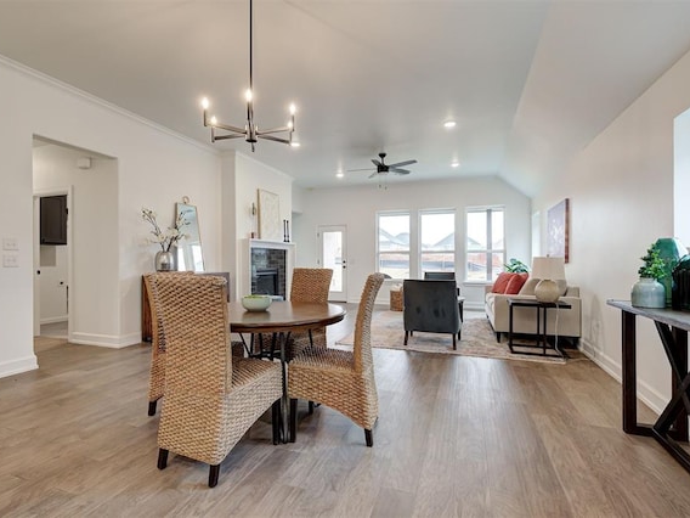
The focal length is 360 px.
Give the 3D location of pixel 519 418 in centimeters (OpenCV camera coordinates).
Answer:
(114, 104, 241)

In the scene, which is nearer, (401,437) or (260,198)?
(401,437)

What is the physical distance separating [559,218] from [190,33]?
16.3 ft

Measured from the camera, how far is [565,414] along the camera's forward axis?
249cm

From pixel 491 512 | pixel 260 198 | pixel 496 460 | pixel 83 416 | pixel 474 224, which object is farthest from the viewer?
pixel 474 224

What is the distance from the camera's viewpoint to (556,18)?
2.53 m

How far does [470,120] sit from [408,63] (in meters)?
1.74

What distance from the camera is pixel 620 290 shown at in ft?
10.2

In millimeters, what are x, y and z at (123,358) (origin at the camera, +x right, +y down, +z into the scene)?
(-2336, 1040, 3705)

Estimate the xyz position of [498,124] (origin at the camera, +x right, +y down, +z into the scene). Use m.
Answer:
(1.99, -1.75, 4.77)

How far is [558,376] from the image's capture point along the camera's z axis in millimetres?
3297

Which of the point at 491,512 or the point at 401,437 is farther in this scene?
the point at 401,437

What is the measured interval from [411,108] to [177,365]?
12.2 ft

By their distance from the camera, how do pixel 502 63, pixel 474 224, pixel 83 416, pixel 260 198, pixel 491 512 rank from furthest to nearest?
pixel 474 224 > pixel 260 198 > pixel 502 63 > pixel 83 416 > pixel 491 512

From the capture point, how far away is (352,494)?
63.3 inches

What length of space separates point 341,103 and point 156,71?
188 centimetres

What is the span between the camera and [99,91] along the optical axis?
12.2ft

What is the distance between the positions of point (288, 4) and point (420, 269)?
21.5 ft

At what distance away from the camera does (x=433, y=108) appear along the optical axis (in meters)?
4.24

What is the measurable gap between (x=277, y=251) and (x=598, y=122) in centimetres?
524

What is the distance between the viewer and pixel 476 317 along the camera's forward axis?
6.45 metres

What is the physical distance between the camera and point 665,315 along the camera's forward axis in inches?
71.3

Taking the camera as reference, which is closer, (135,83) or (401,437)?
(401,437)
